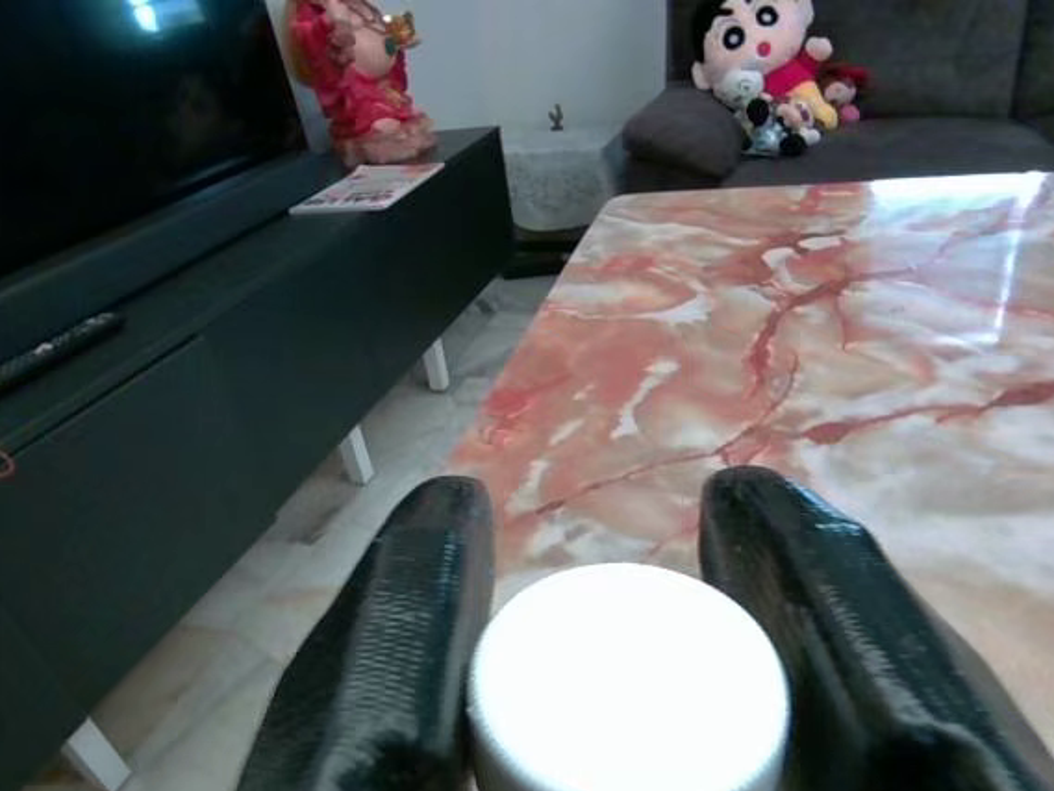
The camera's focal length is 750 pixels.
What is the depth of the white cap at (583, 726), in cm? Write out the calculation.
Physical span: about 2.6 cm
Opposite edges: (471, 726), (788, 726)
Span in the image = 788 - 471 = 317 px
Distance = focal length * physical span / span in the image = 750 * 2.6 / 317 = 6.2 cm
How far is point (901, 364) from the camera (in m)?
0.367
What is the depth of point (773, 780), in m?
0.061
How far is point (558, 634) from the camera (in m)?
0.069
